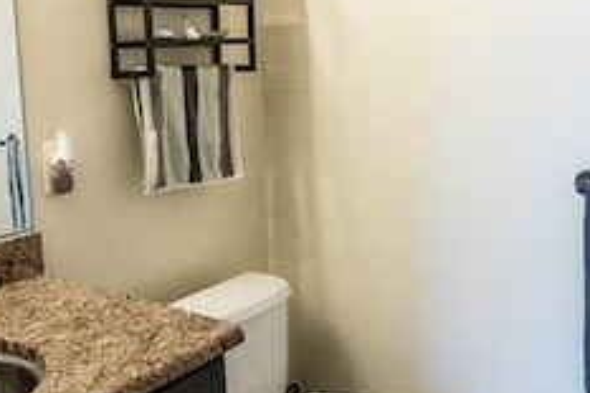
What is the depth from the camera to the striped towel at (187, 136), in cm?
187.1
